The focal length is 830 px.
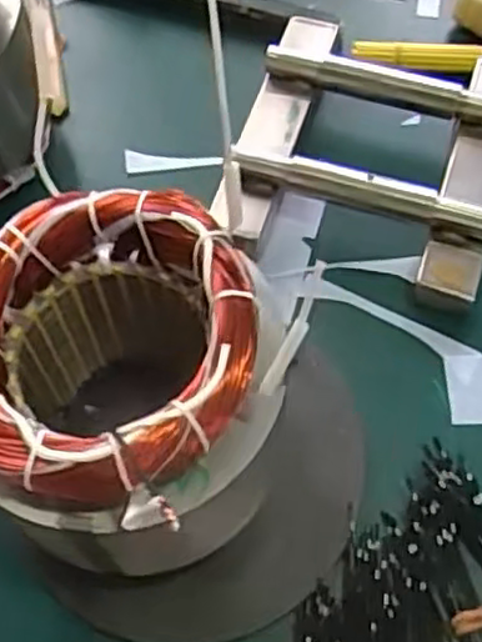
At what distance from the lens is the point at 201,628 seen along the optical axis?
0.438 m

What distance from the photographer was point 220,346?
32.0 centimetres

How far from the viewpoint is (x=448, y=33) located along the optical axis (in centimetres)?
63.9

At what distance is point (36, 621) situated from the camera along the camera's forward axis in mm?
445

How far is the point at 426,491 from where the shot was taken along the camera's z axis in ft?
1.517

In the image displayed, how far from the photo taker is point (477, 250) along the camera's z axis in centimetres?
52.0

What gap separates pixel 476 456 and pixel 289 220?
0.192 m

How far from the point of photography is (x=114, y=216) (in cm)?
36.0

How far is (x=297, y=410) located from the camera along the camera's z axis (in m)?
0.482

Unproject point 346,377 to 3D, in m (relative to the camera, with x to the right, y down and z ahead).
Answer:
(0.064, 0.034, 0.498)

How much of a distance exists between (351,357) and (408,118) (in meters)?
0.185

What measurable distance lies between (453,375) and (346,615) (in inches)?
6.18

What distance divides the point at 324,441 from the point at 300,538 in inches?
2.24

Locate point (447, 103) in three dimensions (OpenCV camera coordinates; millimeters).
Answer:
(142, -150, 559)

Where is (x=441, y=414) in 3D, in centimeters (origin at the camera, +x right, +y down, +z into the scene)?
(11.9, 5.5, 49.0)

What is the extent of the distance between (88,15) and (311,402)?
388 mm

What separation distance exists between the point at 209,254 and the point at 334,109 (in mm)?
282

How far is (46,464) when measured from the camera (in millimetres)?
306
